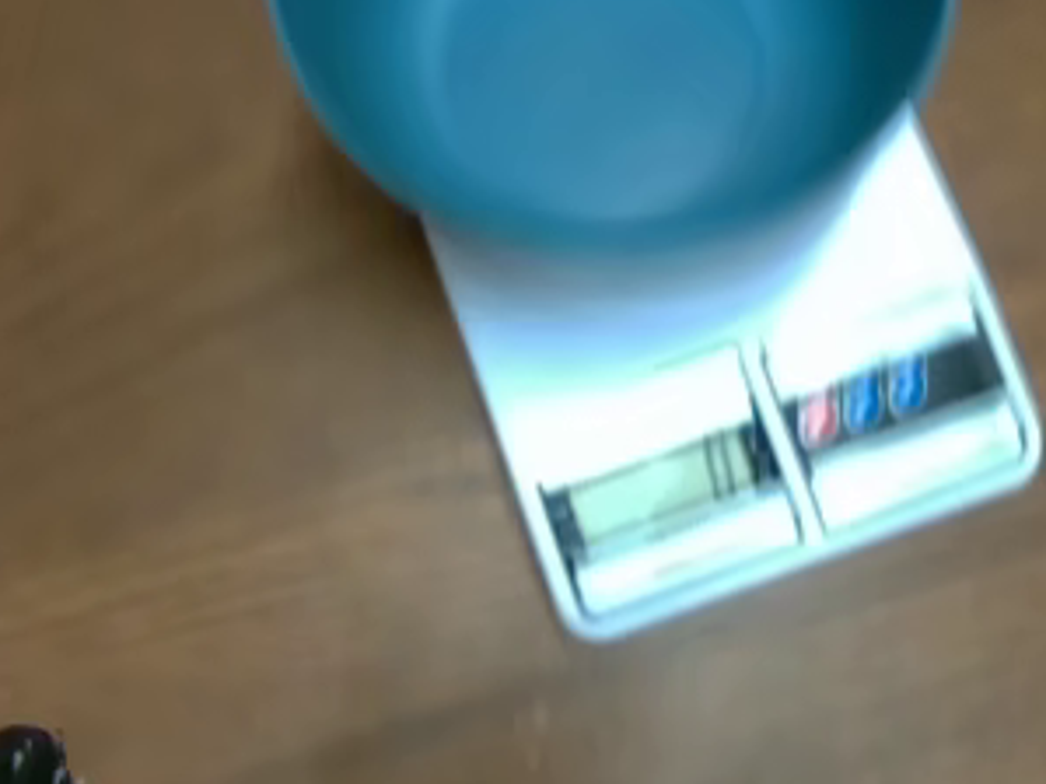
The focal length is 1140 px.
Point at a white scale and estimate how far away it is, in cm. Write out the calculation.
Position in the image: (760, 407)
Endpoints: (501, 442), (985, 279)
Span in pixels = √((985 - 501)² + (442 - 279)²) = 511 px
Physical span ≈ 15.2 cm
Distance = focal length × physical span / span in pixels = 1140 × 15.2 / 511 = 33.9 cm
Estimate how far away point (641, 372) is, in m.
0.330
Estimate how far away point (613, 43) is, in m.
0.336
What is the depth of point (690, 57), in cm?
33.6
